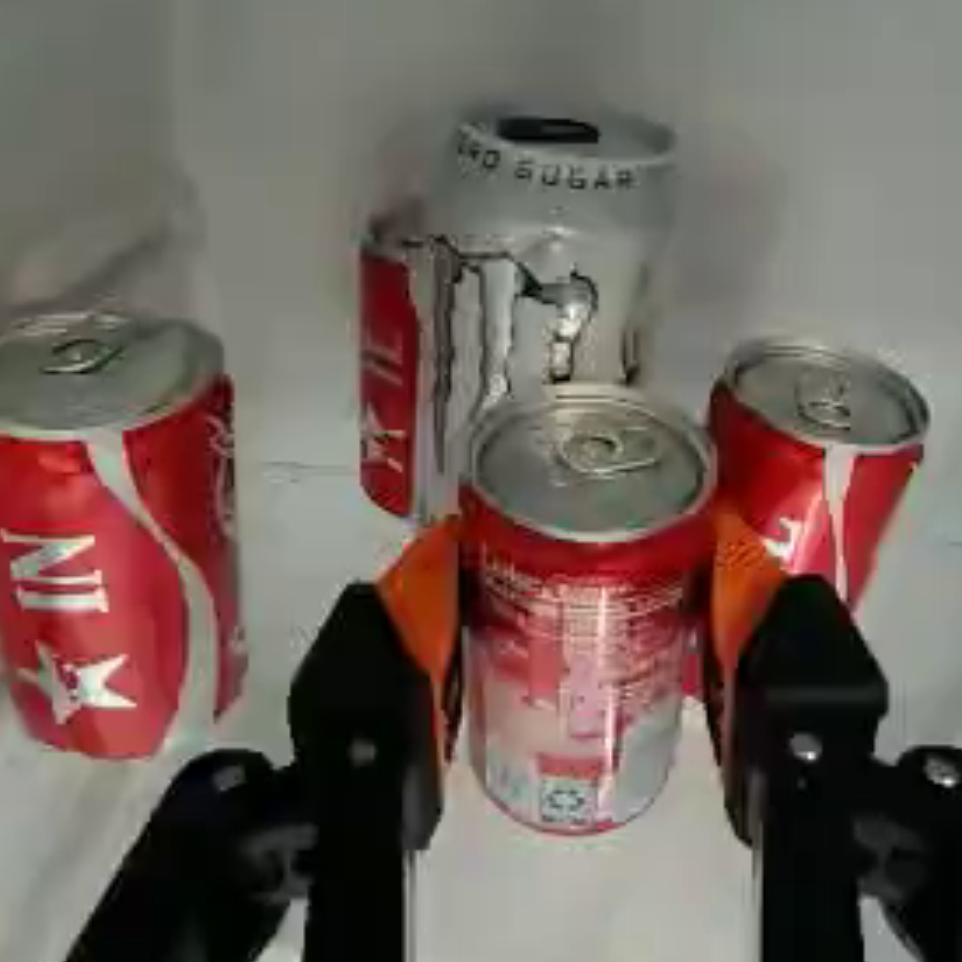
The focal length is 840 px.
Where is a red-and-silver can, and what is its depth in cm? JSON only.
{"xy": [78, 428], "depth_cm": 16.5}
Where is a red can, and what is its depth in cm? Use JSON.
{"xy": [816, 428], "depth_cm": 20.7}
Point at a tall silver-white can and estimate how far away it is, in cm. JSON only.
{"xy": [547, 215], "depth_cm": 19.0}
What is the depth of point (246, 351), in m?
0.324
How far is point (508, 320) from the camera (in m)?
0.198
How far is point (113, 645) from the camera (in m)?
0.190
